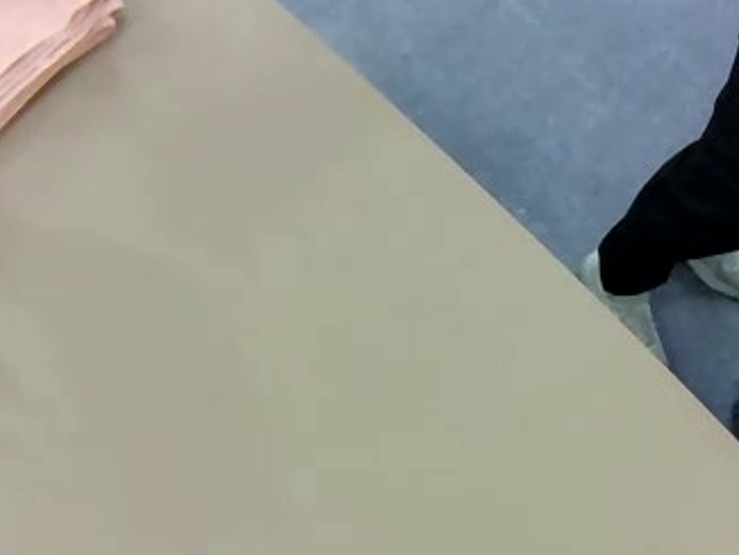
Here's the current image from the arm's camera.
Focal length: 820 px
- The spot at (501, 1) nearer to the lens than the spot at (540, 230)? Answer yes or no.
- No
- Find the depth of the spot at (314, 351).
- 0.744 meters
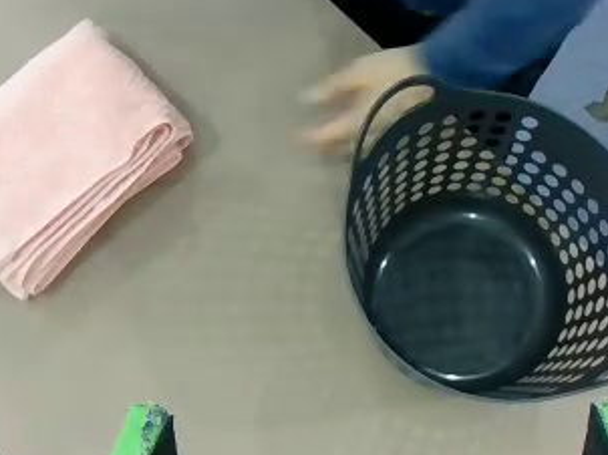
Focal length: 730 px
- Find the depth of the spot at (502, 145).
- 0.618 meters
